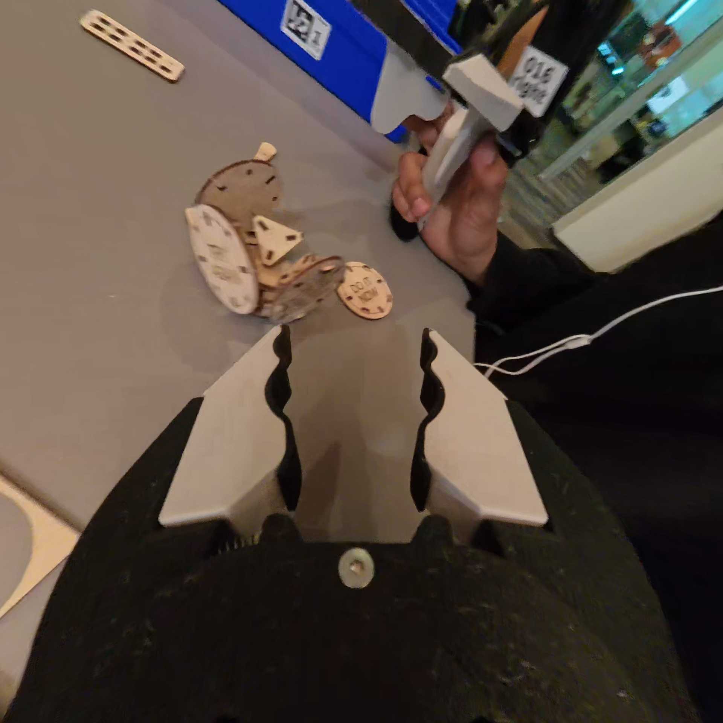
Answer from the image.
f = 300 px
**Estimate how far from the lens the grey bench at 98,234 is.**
approximately 0.160 metres

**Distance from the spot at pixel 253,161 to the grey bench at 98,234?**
approximately 0.091 metres

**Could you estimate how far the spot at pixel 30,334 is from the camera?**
approximately 0.131 metres

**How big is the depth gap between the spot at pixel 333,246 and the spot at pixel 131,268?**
approximately 0.086 metres

